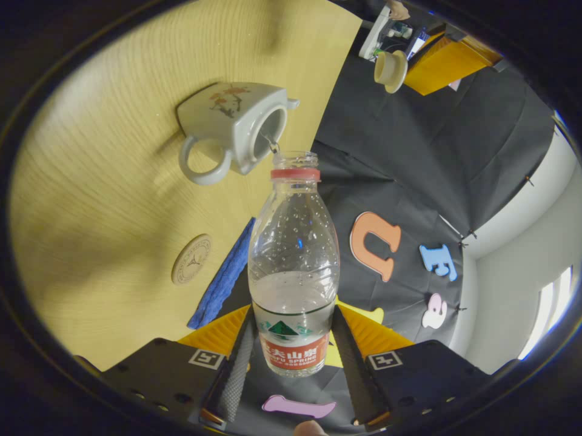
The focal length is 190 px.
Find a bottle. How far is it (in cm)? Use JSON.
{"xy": [294, 246], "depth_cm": 11.0}
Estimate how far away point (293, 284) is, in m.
0.109
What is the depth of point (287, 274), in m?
0.109
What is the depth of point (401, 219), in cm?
106.8
